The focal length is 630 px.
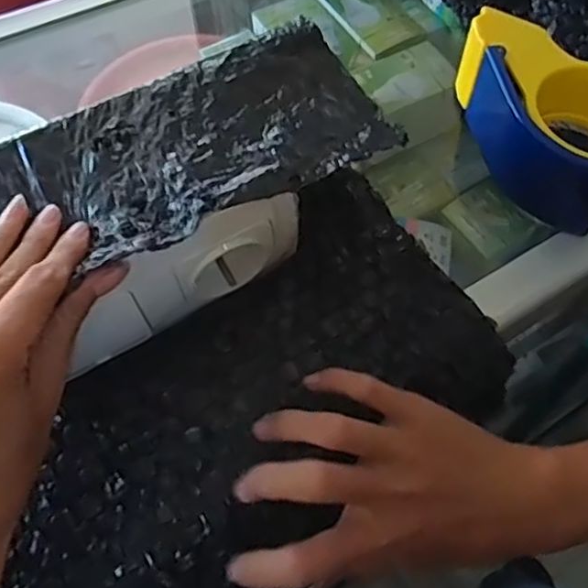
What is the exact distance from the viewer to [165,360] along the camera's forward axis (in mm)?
332

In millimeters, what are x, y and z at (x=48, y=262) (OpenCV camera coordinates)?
(-95, -14, 257)

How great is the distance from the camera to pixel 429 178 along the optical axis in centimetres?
54.0

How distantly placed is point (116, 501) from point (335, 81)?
0.231m

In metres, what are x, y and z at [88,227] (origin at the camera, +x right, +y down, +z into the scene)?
(-0.089, -0.030, 0.285)

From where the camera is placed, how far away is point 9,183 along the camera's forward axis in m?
0.300

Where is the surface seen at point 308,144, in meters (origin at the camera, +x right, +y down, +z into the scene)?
(0.007, -0.074, 0.302)

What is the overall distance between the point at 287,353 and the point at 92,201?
0.388 feet

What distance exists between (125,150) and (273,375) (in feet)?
0.428

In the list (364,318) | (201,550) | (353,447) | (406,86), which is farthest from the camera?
(406,86)

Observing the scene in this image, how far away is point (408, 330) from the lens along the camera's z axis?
0.333 m

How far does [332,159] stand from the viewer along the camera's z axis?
29.7 cm

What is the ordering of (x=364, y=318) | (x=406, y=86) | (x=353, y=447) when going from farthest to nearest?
(x=406, y=86) > (x=364, y=318) > (x=353, y=447)

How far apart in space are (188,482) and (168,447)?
0.063 ft

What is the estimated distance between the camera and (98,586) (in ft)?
0.960

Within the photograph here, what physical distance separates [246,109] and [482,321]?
0.167 meters

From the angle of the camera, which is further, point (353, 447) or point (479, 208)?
point (479, 208)

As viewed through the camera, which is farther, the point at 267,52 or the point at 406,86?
the point at 406,86

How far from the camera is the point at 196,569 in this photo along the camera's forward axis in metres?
0.302

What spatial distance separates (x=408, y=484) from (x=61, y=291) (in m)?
0.163

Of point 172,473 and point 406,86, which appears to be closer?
point 172,473

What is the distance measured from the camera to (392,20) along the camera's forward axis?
0.553m

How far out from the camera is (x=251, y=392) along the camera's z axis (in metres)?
0.320
